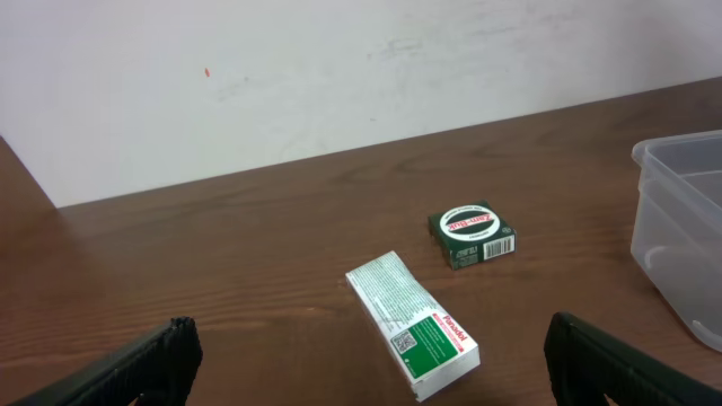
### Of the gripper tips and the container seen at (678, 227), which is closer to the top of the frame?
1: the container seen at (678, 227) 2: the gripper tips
1

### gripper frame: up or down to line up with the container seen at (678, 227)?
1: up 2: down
2

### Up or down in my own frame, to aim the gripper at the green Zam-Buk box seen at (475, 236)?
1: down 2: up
1

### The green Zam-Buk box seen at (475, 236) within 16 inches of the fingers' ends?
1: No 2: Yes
2

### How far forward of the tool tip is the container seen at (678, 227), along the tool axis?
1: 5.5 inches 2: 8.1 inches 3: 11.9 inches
1

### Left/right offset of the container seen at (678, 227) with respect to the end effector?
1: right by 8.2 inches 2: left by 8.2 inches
1

